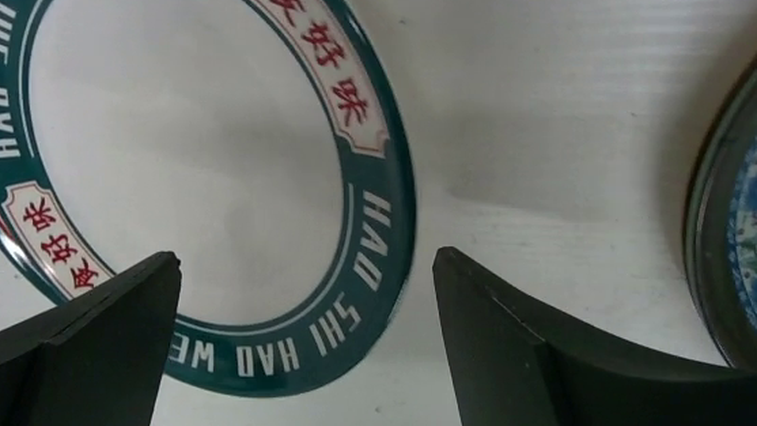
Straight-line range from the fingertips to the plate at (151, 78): 89 millimeters.
